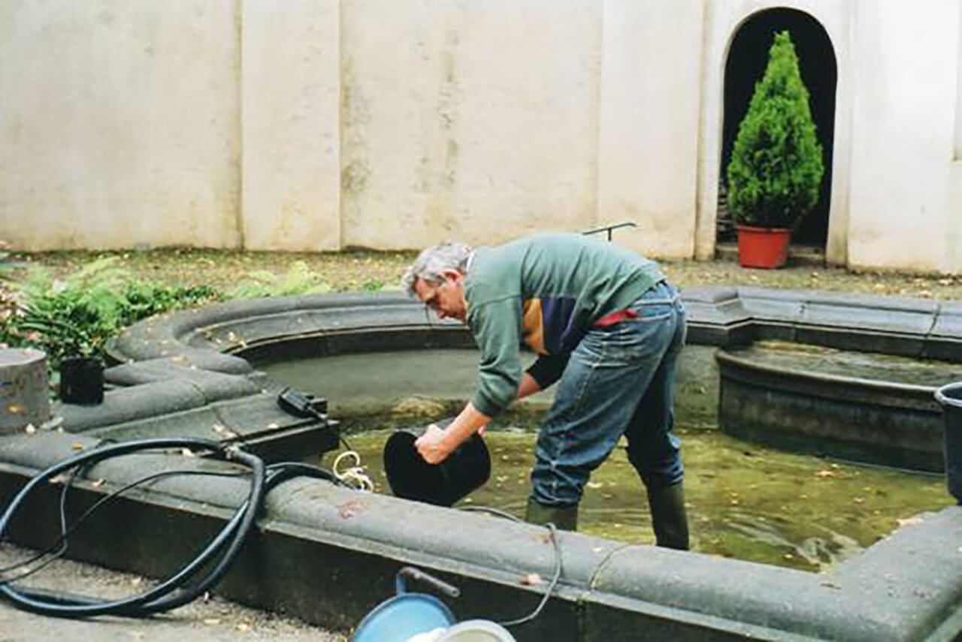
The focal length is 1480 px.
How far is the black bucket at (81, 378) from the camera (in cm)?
645.3
